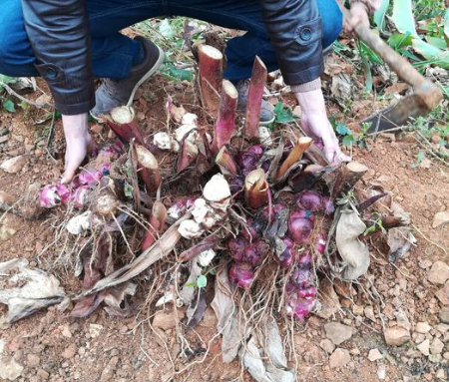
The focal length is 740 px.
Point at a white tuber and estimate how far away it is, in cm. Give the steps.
Position in the image: (218, 191)
Opposite edges: (215, 175), (220, 208)
Span in the image = sqrt((220 - 215)^2 + (208 - 175)^2) = 33 px
Real span: about 7.1 cm
Distance from the camera = focal length * real span / span in the image = 740 * 7.1 / 33 = 159.2 cm
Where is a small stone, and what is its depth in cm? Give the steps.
Position in the image: (166, 319)
Opposite edges: (153, 322), (182, 316)
Span in the image = sqrt((182 - 153)^2 + (322 - 316)^2) = 30 px
Real span: about 6.5 cm
Distance from the camera = focal length * real span / span in the image = 740 * 6.5 / 30 = 160.3 cm
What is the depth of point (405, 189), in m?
1.81
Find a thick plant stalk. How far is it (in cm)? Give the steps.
Position in the image: (254, 99)
Opposite edges: (249, 138), (259, 58)
Span in the image = sqrt((259 - 249)^2 + (138 - 58)^2) = 81 px
Real span: about 17.8 cm
Distance from the camera = focal length * real span / span in the image = 740 * 17.8 / 81 = 162.6 cm
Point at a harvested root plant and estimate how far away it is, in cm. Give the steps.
Position in the image: (217, 222)
Opposite edges: (40, 201), (405, 222)
Span in the image = sqrt((405 - 40)^2 + (222 - 201)^2) = 366 px
Real span: about 79.9 cm
Distance from the camera = focal length * real span / span in the image = 740 * 79.9 / 366 = 161.5 cm
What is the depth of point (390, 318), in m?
1.63
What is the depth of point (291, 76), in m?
1.62
